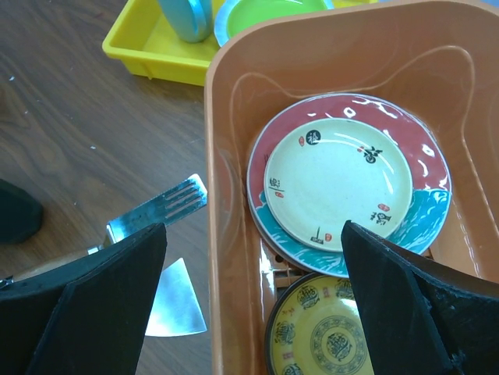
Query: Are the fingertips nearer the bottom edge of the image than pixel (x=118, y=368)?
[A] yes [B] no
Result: [B]
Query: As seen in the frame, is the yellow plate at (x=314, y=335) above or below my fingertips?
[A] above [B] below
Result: [B]
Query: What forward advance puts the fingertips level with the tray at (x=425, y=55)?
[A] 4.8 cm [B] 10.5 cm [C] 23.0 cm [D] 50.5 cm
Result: [C]
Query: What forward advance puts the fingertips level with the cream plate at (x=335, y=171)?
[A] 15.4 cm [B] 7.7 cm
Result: [A]
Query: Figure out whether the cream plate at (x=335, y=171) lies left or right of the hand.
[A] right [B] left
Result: [A]
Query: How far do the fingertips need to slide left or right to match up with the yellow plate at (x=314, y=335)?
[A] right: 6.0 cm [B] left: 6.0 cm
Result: [A]
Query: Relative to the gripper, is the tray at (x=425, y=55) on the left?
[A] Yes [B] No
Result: [B]
